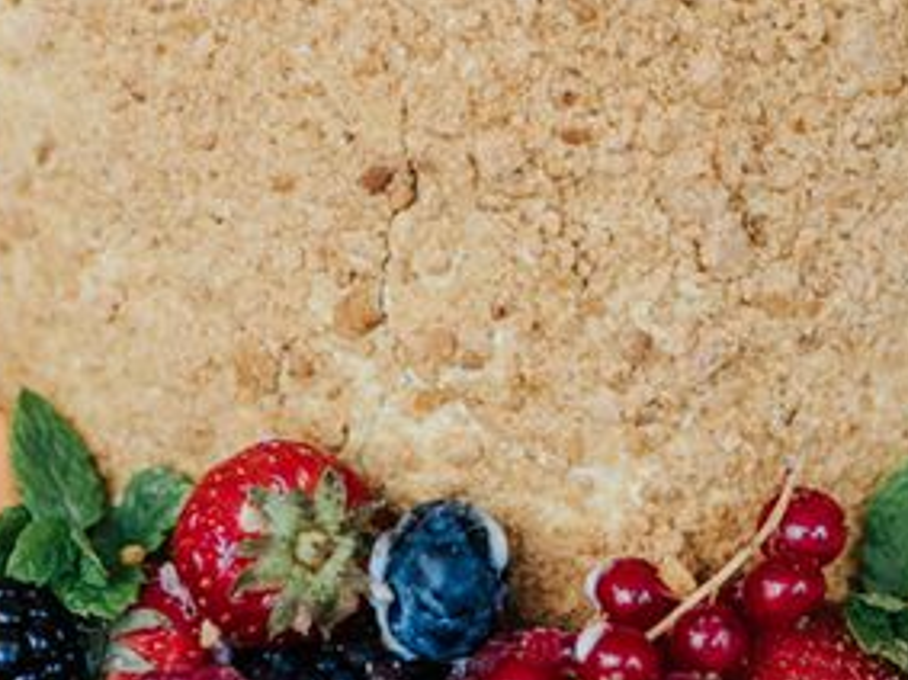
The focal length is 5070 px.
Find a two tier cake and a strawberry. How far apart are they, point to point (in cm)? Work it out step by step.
Two tier cake: pixel (563, 441), depth ≈ 55.6 cm
Strawberry: pixel (274, 543), depth ≈ 54.7 cm
Offset in the image plane ≈ 3.3 cm
Depth offset = 55.6 - 54.7 = 0.9 cm
Total distance = sqrt(offset in the image plane^2 + depth offset^2) = sqrt(3.3^2 + 0.9^2) = 3.4 cm
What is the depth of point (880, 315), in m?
0.559
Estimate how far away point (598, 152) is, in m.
0.544
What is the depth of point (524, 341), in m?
0.553
